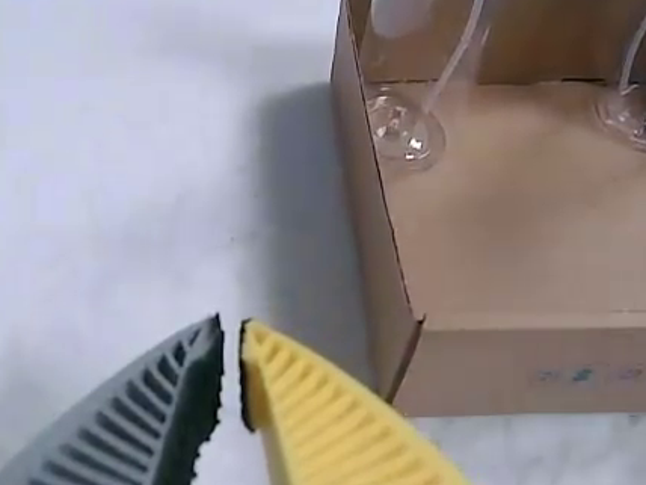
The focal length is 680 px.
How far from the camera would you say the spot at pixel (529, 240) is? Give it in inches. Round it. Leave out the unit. 10
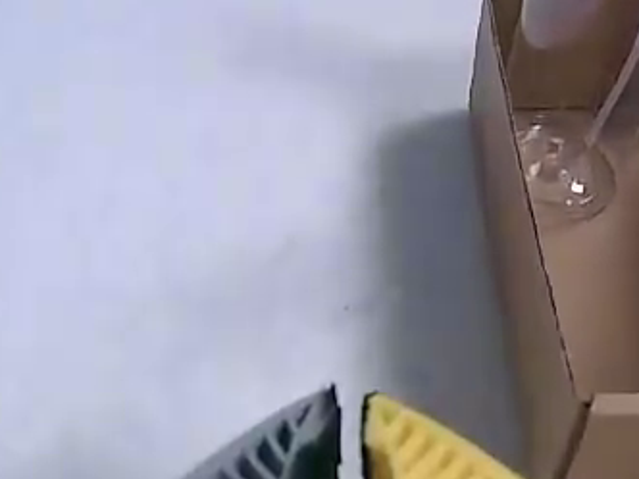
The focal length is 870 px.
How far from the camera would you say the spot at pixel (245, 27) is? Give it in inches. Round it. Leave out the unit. 13
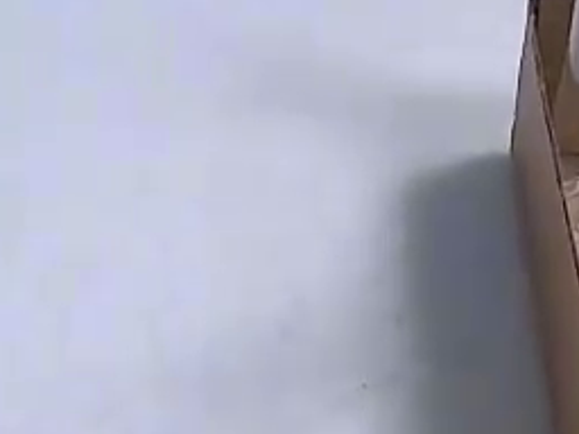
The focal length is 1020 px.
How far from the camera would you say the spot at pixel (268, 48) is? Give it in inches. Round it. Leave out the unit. 14
